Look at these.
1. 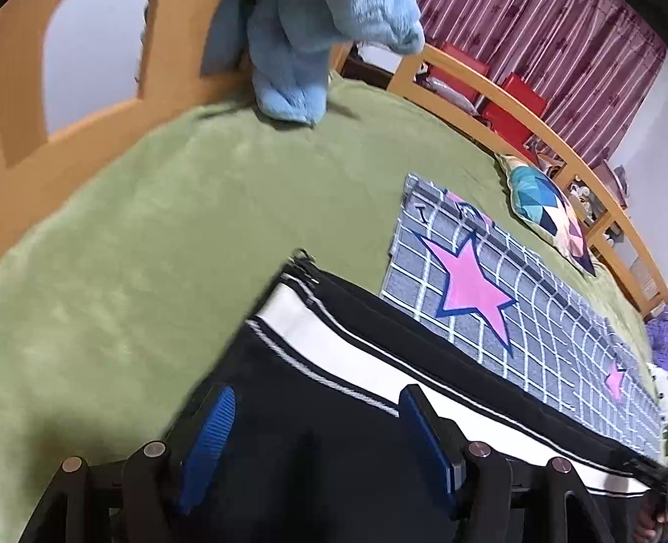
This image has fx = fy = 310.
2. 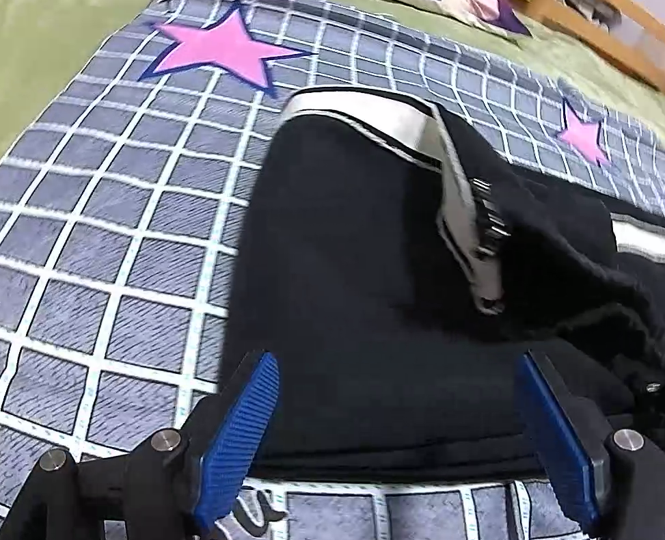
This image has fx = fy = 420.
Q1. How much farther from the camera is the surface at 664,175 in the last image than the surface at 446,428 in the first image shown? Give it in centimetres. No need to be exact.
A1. 44 centimeters

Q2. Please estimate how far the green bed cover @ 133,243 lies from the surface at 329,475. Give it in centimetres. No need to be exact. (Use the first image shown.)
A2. 22 centimeters

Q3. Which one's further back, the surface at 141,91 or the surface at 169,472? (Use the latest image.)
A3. the surface at 141,91

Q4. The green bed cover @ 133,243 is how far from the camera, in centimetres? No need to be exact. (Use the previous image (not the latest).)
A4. 21 centimeters

